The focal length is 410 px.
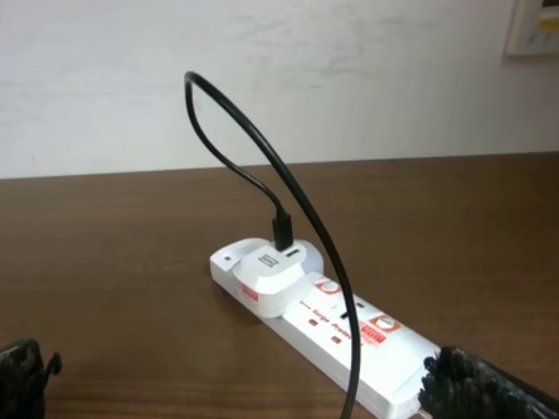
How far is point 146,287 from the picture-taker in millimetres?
374

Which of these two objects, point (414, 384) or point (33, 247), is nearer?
point (414, 384)

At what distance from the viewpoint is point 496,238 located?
43.2 centimetres

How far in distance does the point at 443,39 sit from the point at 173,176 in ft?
1.344

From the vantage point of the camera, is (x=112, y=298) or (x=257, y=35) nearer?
(x=112, y=298)

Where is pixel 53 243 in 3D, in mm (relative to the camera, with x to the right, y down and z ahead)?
(-259, 39, 446)

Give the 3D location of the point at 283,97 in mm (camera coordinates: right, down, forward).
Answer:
(5, -158, 580)

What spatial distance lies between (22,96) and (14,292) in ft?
1.072

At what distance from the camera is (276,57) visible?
552 millimetres

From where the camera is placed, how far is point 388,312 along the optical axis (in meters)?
0.343

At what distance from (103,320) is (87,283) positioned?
0.060 m

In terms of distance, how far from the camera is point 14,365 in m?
0.078

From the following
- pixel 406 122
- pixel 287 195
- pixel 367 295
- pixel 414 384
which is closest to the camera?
pixel 414 384

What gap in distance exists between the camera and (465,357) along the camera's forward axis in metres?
0.088

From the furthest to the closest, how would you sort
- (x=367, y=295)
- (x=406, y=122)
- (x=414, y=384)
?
1. (x=406, y=122)
2. (x=367, y=295)
3. (x=414, y=384)

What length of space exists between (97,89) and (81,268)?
284mm

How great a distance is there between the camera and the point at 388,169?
0.587 metres

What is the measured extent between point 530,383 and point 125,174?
1.783ft

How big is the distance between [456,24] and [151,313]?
0.509 m

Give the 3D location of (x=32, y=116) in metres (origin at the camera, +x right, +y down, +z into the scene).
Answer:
(-0.365, -0.138, 0.571)

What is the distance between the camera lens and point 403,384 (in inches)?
10.03

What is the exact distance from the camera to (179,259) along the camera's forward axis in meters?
0.411

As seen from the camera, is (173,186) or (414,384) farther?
(173,186)
